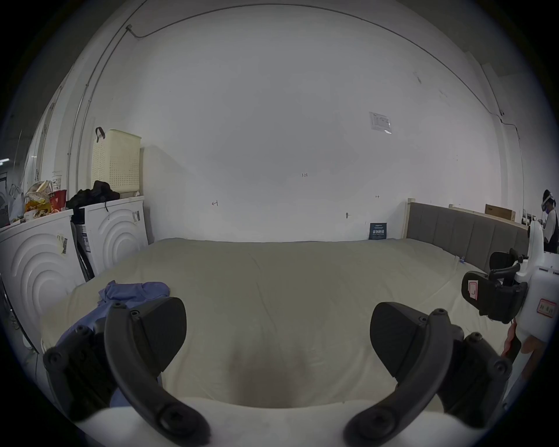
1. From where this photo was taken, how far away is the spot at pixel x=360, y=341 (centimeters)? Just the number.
31.1
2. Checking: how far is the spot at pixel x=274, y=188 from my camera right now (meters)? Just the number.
1.124
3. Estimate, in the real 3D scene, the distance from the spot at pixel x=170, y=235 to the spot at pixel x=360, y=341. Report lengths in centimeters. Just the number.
140.5
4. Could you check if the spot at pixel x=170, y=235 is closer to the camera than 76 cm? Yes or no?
no
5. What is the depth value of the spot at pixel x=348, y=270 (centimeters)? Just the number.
68.5
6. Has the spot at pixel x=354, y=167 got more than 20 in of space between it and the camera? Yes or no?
yes
